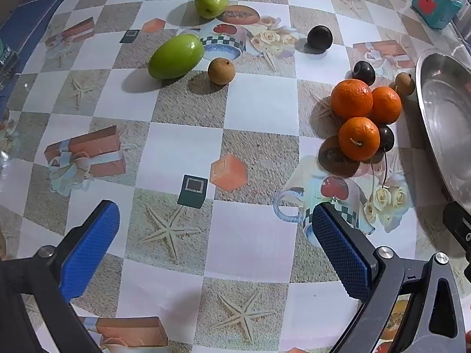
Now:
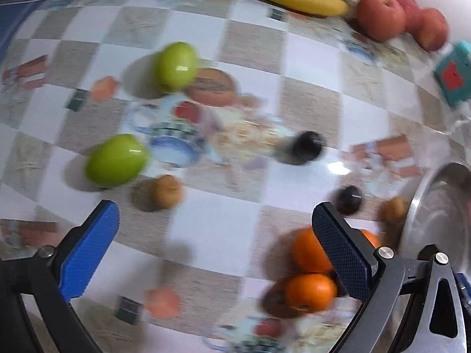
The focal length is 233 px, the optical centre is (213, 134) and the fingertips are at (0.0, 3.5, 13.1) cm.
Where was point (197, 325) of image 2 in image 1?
[266, 192]
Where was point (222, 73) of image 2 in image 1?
[244, 6]
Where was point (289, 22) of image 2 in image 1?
out of view
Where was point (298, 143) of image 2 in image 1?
[313, 34]
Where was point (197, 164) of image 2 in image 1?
[239, 58]
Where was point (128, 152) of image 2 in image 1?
[187, 46]
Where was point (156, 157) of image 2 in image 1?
[206, 57]
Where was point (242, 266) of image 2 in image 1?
[295, 126]
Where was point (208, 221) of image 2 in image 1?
[258, 93]
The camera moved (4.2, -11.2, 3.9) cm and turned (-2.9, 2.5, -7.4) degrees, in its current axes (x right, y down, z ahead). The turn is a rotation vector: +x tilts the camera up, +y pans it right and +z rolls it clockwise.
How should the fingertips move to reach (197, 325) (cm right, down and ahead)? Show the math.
In image 1: (266, 192)
Lens distortion: too large to triangulate
Depth by eye ≈ 14.0 cm
Right of the camera ≈ -1.3 cm
Down from the camera ≈ 15.4 cm
Offset = (right, down, depth) − fingertips = (-1.3, 15.4, 14.0) − (0.0, 3.5, 13.1) = (-1.3, 11.9, 0.9) cm
Between the fingers? no
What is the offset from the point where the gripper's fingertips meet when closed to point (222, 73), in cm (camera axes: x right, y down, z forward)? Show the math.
In image 1: (244, 6)
Lens distortion: too large to triangulate
Depth by eye ≈ 21.9 cm
Right of the camera ≈ 0.8 cm
Down from the camera ≈ -5.9 cm
Offset = (right, down, depth) − fingertips = (0.8, -5.9, 21.9) − (0.0, 3.5, 13.1) = (0.8, -9.4, 8.8) cm
Between the fingers? no
